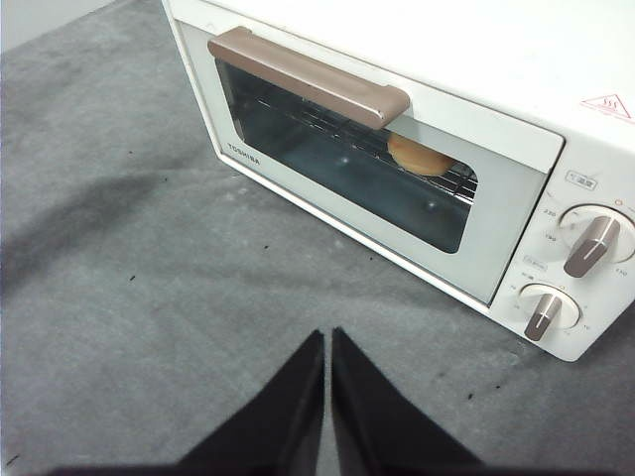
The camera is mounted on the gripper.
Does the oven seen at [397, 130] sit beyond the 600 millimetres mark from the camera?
no
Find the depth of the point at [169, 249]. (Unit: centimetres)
42.0 centimetres
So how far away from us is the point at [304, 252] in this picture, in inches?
16.1 inches
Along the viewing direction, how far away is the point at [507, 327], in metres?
0.325 metres
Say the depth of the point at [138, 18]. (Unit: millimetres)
687 millimetres
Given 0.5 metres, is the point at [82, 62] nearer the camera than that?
no
